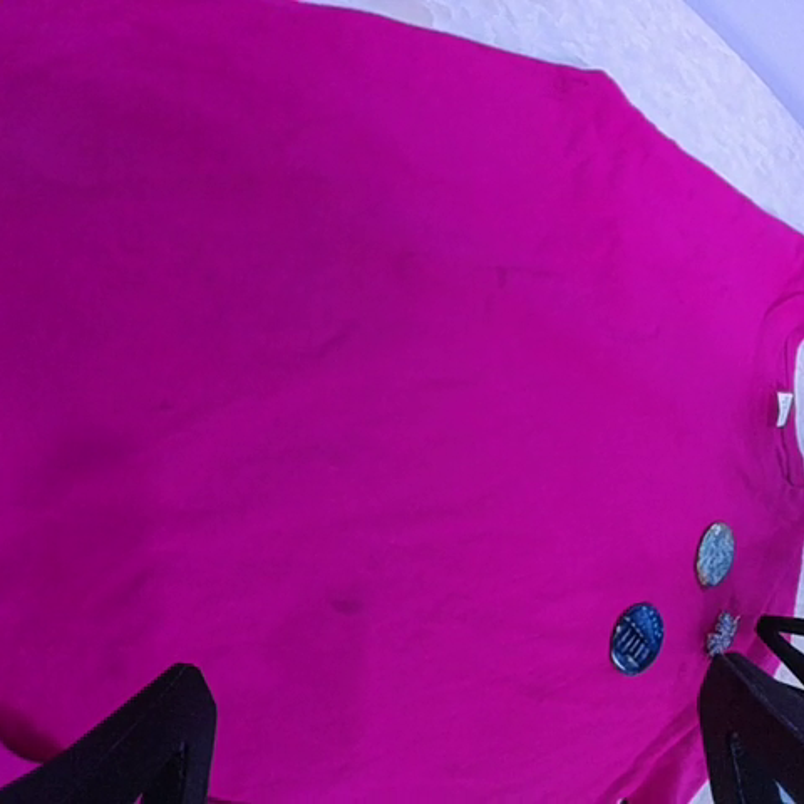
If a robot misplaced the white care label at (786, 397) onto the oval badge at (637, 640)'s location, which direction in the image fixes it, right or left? right
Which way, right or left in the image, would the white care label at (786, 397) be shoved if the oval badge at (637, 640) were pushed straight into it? right
